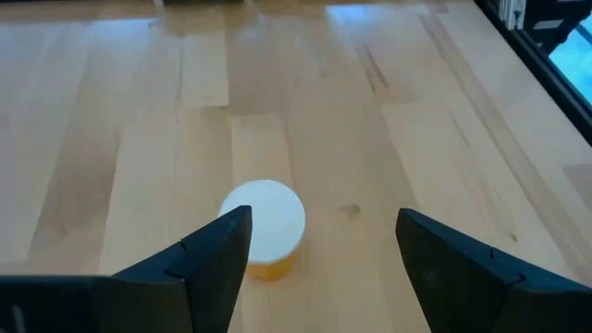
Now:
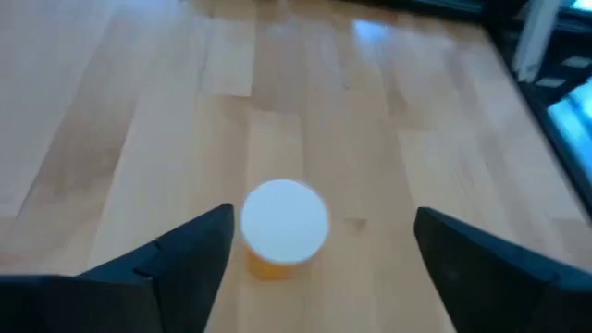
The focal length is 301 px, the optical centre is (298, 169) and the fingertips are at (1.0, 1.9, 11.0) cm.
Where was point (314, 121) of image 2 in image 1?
[294, 116]
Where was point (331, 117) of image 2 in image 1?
[312, 108]
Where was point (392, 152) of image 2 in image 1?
[379, 131]
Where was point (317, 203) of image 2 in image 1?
[293, 198]
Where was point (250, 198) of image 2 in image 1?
[225, 202]
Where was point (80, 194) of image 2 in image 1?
[81, 229]
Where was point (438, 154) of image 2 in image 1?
[429, 123]
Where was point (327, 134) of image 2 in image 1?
[310, 126]
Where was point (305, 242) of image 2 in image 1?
[282, 237]
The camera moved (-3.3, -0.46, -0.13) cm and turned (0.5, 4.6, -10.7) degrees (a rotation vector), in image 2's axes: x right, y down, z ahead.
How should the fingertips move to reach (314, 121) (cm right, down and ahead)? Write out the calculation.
Match in image 1: (294, 116)
Lens distortion: small
With the camera's turn undone = (294, 116) rotated by (-0.5, -4.6, 10.7) degrees = (280, 116)
Shift in x = 280 - 314 = -34 px
Pixels from centre = 280 - 298 = -18 px
Depth = (focal length * move right - pixels from centre * move ahead) / shift = (301 * (-3.3) - (-18) * (-0.13)) / (-34) = (-993.3 - 2.34) / (-34) = -995.64 / (-34) = 29.3 cm
Right of the camera = (x - centre x) * depth / focal length = (314 - 298) * 29.3 / 301 = 1.6 cm
Down from the camera = (y - centre y) * depth / focal length = (121 - 169) * 29.3 / 301 = -4.7 cm
From the fingertips = (right, down, depth) - fingertips = (1.6, -4.7, 29.3) - (1.0, 1.9, 11.0) = (0.6, -6.6, 18.3) cm
Between the fingers? no
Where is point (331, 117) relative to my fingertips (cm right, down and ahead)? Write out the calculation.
Match in image 1: (312, 108)
Lens distortion: small
With the camera's turn undone = (312, 108) rotated by (-0.5, -4.6, 10.7) degrees = (299, 112)
Shift in x = 299 - 331 = -32 px
Pixels from centre = 299 - 298 = 1 px
Depth = (focal length * move right - pixels from centre * move ahead) / shift = (301 * (-3.3) - 1 * (-0.13)) / (-32) = (-993.3 - (-0.13)) / (-32) = -993.17 / (-32) = 31.0 cm
Right of the camera = (x - centre x) * depth / focal length = (331 - 298) * 31.0 / 301 = 3.4 cm
Down from the camera = (y - centre y) * depth / focal length = (117 - 169) * 31.0 / 301 = -5.4 cm
From the fingertips = (right, down, depth) - fingertips = (3.4, -5.4, 31.0) - (1.0, 1.9, 11.0) = (2.4, -7.3, 20.0) cm
Between the fingers? no
